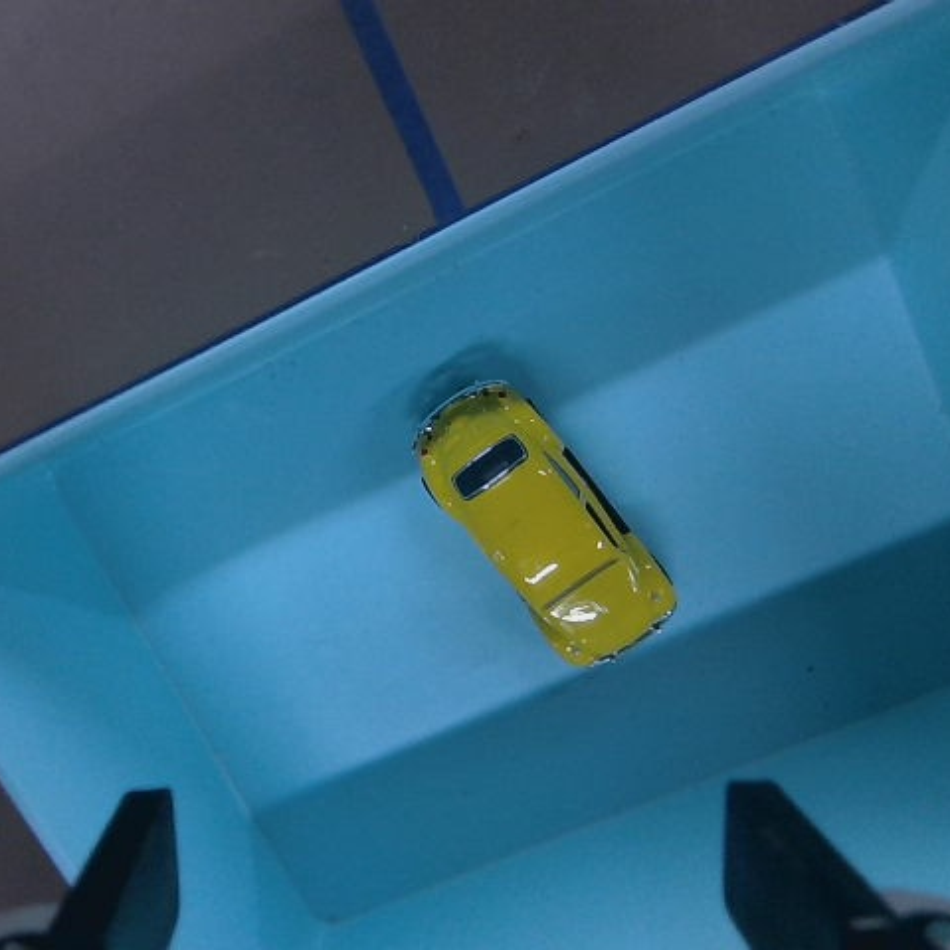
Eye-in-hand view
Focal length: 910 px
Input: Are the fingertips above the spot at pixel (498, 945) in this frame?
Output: yes
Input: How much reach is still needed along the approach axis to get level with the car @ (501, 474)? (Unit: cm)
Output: approximately 14.2 centimeters
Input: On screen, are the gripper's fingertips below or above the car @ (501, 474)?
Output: below
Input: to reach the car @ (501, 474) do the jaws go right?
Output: yes
